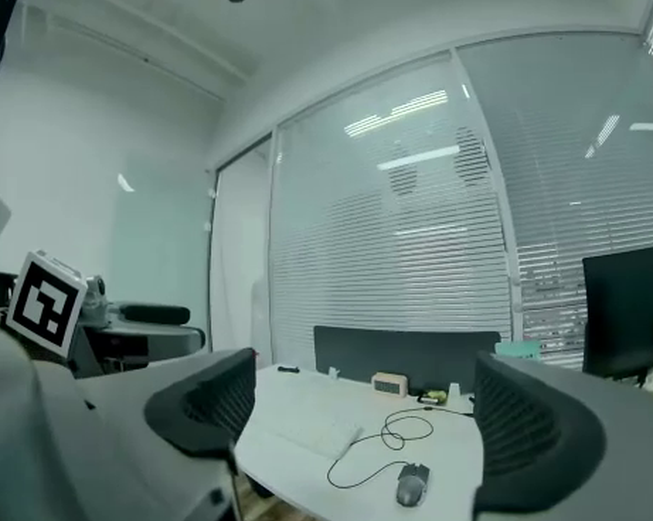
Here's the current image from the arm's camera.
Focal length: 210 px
Of point [329, 278] and point [538, 283], the more distant from the viewpoint is point [329, 278].
Point [326, 201] is at a depth of 1198 mm.
Comparing how far point [381, 384] and point [336, 102] are from the camera, the nearer is point [381, 384].
